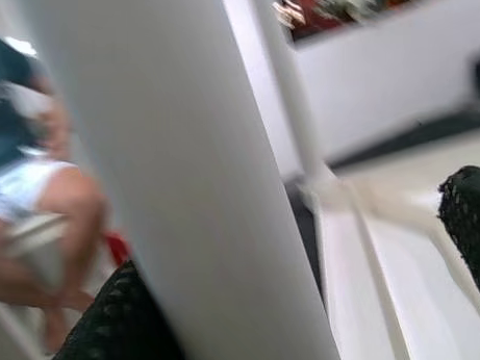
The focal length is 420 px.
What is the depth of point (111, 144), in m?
0.066
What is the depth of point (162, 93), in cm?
6.5
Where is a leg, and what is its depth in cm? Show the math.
Location: (183, 207)
Endpoints: (123, 225), (273, 154)
Size in pixels = sqrt((273 - 123)^2 + (225 - 154)^2) = 166 px
Actual size: about 2.7 cm
Distance = focal length * actual size / size in pixels = 420 * 2.7 / 166 = 6.8 cm
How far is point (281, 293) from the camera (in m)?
0.074
